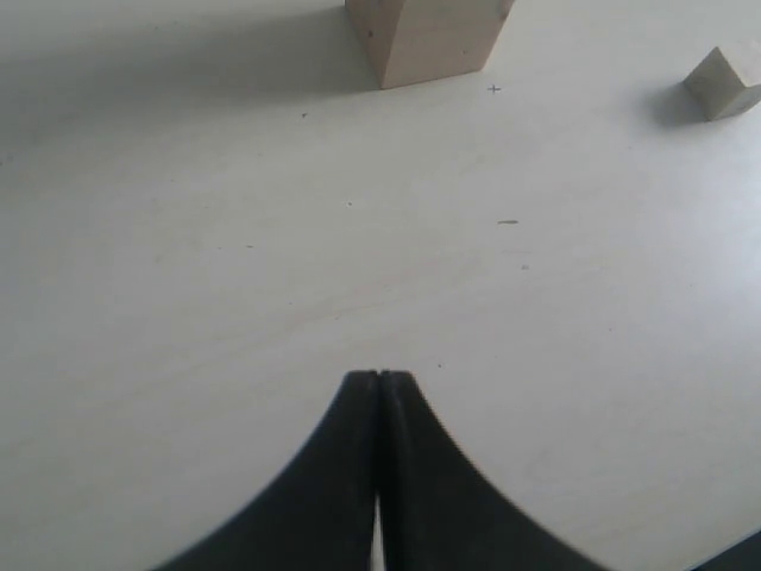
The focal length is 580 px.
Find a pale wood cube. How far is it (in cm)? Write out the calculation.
Location: (725, 83)
Edges: (722, 45), (722, 117)
Span in pixels = 117 - 45 = 72 px
Actual span ≈ 4.9 cm
Depth = focal length * actual span / span in pixels = 580 * 4.9 / 72 = 39.5 cm
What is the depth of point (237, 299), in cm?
33.0
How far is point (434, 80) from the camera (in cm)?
41.1
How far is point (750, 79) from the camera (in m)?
0.402
